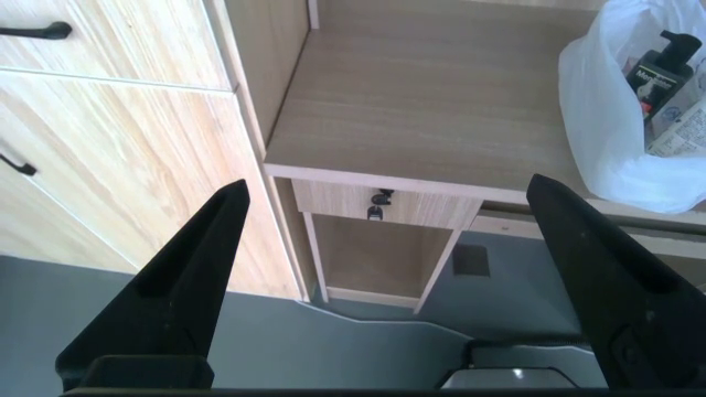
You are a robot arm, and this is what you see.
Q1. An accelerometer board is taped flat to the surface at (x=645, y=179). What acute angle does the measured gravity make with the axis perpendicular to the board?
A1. 88 degrees

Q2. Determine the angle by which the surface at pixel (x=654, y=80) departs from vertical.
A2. 4 degrees

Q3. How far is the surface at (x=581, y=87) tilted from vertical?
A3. 4 degrees

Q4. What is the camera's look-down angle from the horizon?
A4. 56 degrees

